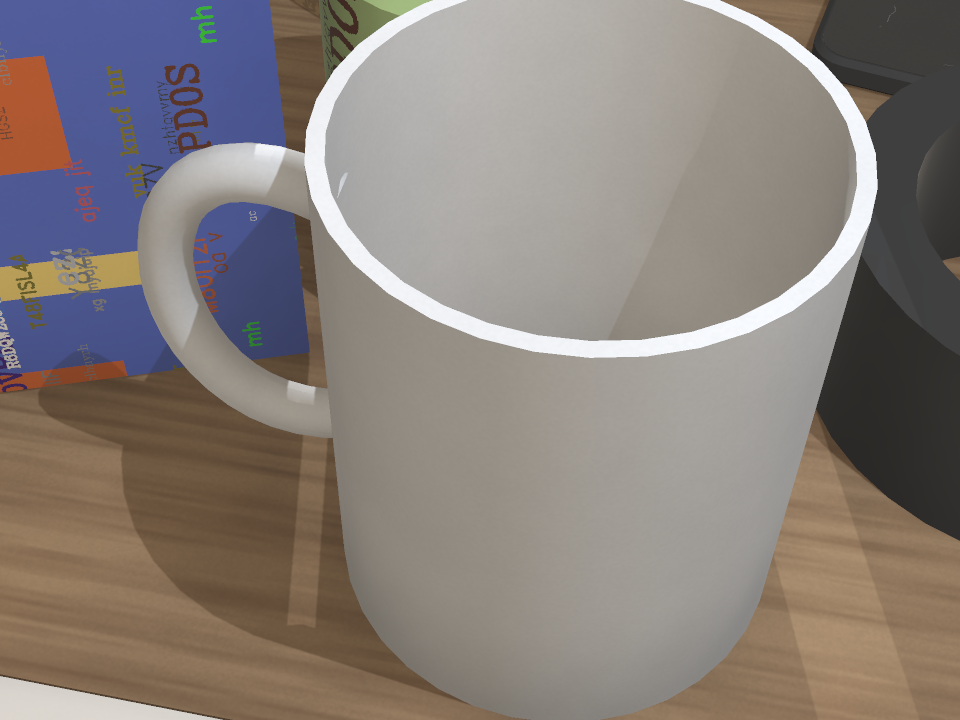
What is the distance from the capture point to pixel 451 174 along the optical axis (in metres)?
0.277

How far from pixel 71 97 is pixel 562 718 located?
0.476 feet

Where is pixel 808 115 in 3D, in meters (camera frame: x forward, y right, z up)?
(0.242, 0.053, 0.040)

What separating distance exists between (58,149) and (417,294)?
0.106m

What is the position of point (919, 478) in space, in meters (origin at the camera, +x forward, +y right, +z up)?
(0.301, 0.089, -0.024)

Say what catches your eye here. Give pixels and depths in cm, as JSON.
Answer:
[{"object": "mug", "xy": [559, 221], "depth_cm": 29.4}]

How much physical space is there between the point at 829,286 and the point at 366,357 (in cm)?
6.8

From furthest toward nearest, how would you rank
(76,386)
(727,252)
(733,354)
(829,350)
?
(76,386) → (727,252) → (829,350) → (733,354)

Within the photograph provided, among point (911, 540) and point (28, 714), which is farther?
point (911, 540)

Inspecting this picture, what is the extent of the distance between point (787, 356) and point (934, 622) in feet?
0.343

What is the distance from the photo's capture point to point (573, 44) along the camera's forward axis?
26.2 centimetres

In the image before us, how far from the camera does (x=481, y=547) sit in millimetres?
238

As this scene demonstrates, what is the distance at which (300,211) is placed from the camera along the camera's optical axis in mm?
245

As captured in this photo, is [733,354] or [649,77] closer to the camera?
[733,354]

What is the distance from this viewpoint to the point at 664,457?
21.7 cm

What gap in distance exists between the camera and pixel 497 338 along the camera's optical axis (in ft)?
0.657

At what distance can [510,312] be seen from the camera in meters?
0.313

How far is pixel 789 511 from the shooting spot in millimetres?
309
